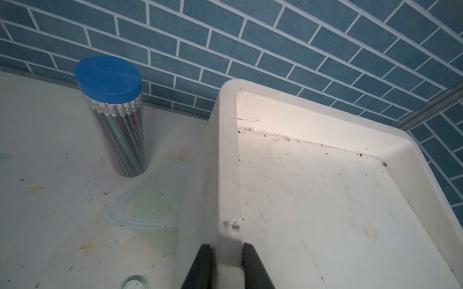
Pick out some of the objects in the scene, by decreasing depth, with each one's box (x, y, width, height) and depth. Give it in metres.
1. small round lid: [75, 56, 67, 48]; 0.192 m
2. clear pencil container: [75, 56, 73, 121]; 0.189 m

